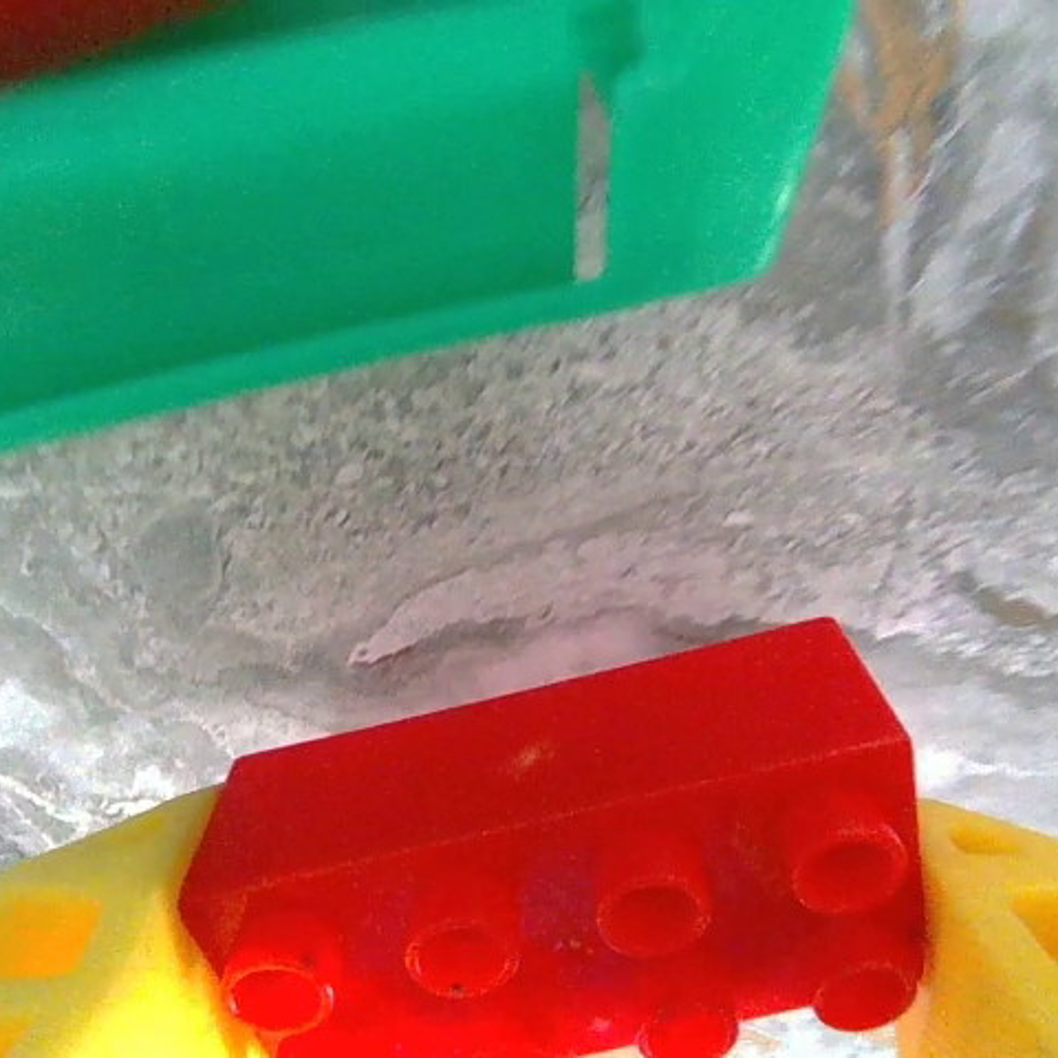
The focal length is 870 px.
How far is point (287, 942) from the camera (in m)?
0.069
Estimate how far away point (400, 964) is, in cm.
7.9
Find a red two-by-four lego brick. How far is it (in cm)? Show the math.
Pixel: (653, 854)
Endpoints: (215, 969), (913, 808)
Size in the image = √((913 − 215)² + (969 − 808)²) = 716 px
Actual size ≈ 5.7 cm
Depth = focal length × actual size ÷ size in the image = 870 × 5.7 ÷ 716 = 6.9 cm
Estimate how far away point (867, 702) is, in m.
0.079
